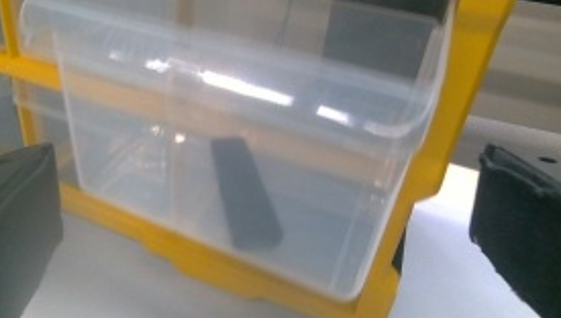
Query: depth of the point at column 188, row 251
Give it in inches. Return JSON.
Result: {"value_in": 11.1}
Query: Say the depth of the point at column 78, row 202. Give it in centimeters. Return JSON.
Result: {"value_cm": 30.2}
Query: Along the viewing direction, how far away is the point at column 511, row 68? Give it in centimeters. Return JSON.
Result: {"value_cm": 143.1}
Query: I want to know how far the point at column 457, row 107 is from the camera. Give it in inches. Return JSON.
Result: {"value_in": 7.4}
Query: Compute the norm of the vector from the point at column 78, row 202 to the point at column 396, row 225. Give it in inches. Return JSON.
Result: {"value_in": 8.4}
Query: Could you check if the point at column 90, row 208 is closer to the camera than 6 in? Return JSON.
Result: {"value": false}
